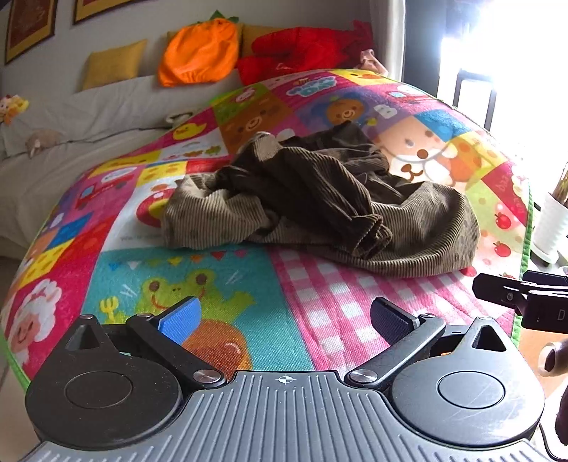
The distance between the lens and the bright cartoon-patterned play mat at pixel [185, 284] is 224 mm.
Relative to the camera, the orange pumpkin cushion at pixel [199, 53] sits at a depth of 924 mm.
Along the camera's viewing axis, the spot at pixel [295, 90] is 637 mm out.
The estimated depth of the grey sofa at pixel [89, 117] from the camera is 990 mm.
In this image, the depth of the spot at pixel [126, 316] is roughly 184 mm.
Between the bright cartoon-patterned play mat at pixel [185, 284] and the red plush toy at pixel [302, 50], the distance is 962 mm.
